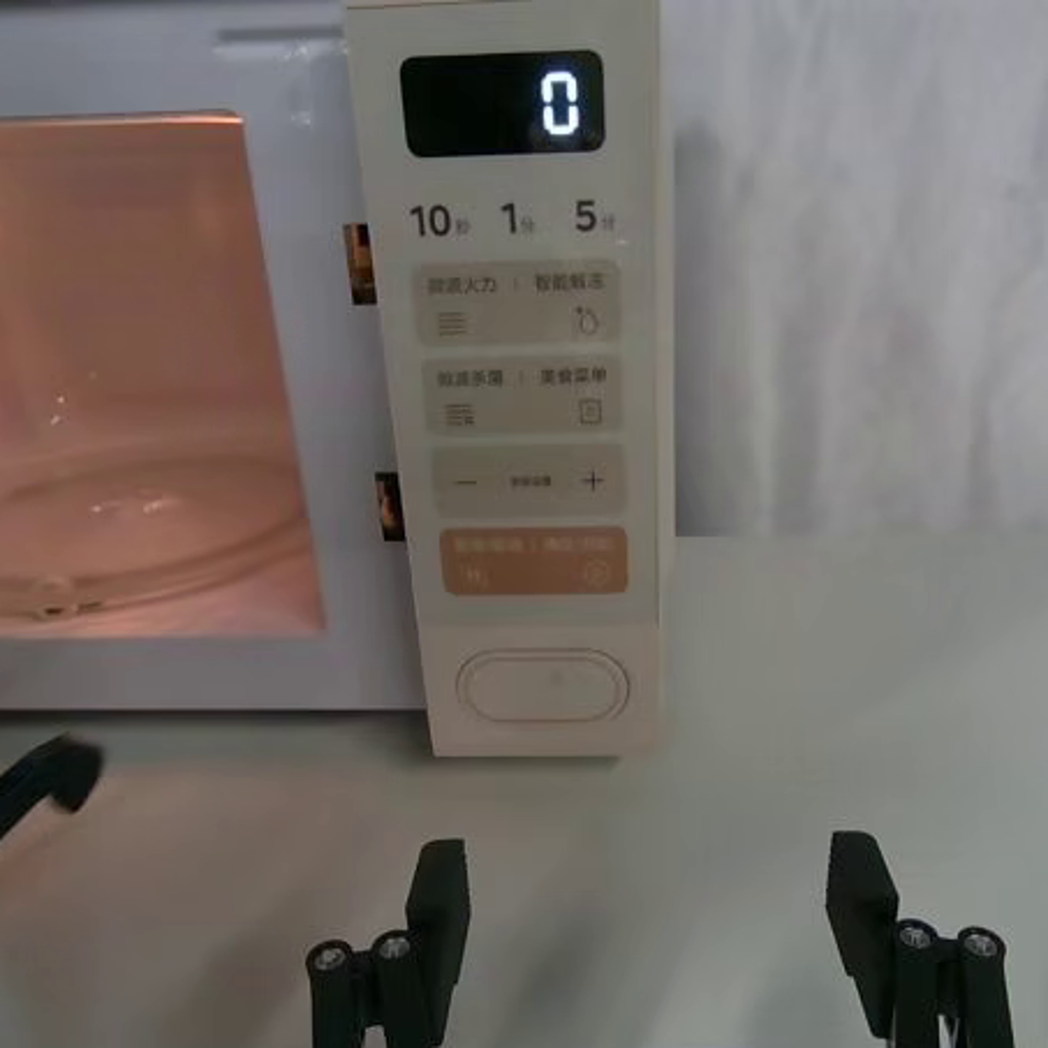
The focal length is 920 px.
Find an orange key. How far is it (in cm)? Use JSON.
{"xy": [537, 563], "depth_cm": 28.6}
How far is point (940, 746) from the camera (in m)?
0.342
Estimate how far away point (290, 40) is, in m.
0.230
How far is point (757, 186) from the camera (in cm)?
54.0
